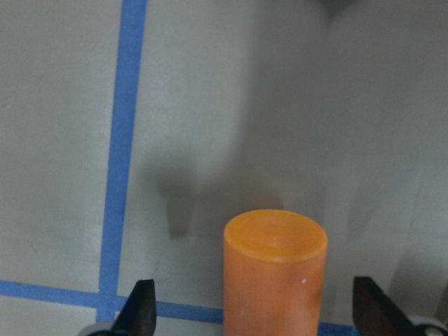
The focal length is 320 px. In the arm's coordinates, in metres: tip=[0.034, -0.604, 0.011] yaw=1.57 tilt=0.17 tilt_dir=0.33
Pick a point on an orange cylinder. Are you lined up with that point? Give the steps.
Orange cylinder: at (274, 248)
Where the gripper would land: (251, 285)
Error right in the picture ≈ 0.008 m
Error up in the picture ≈ 0.030 m
Picture right, in the arm's axes = (cos(yaw), sin(yaw)) = (cos(1.57), sin(1.57)) = (0.001, 1.000)
Picture up, in the arm's axes = (-sin(yaw), cos(yaw)) = (-1.000, 0.001)
Move = error right · picture right + error up · picture up = 0.008 · (0.001, 1.000) + 0.030 · (-1.000, 0.001) = (-0.030, 0.008) m
Target = tip + move = (0.034, -0.604) + (-0.030, 0.008) = (0.004, -0.596) m
Distance to move = √((-0.030)² + 0.008²) = 0.031 m
Lined up (within 0.02 m)? 0.031 ≥ 0.02, so no
